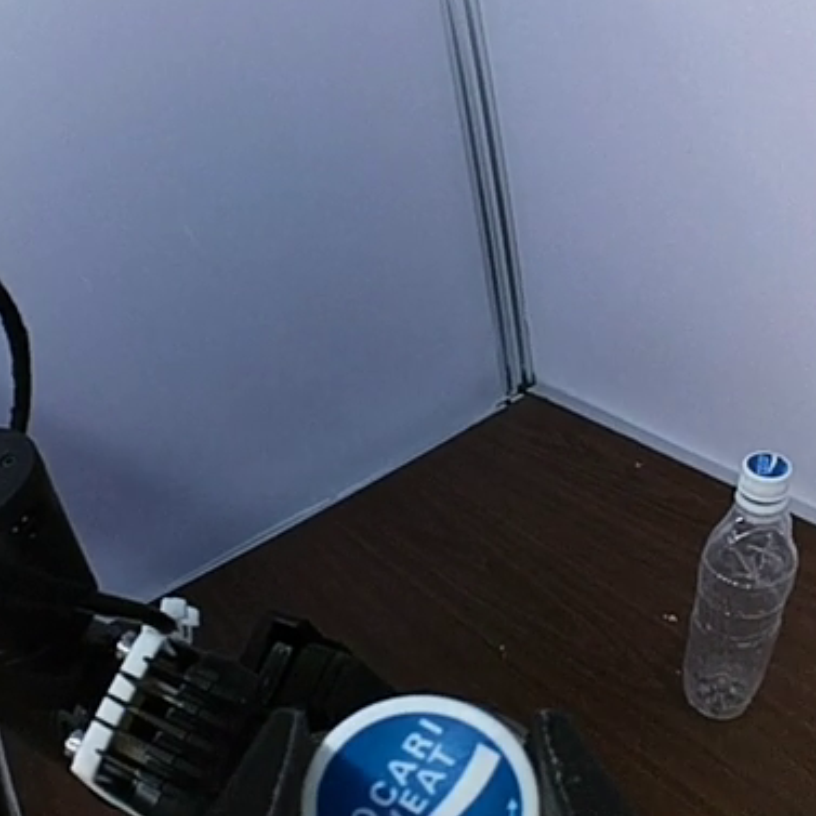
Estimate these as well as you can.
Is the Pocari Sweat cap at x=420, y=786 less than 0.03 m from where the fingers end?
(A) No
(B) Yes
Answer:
B
